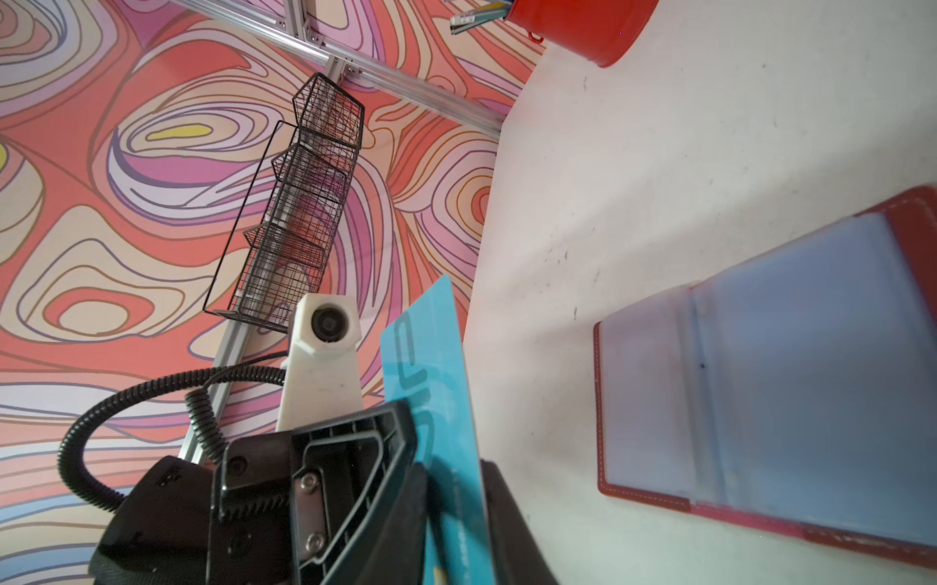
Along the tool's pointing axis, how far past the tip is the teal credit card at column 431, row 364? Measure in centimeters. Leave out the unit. 1.7
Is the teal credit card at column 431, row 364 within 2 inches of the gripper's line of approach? yes
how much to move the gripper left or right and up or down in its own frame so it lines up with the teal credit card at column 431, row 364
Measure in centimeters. left 0.4, then up 2.5
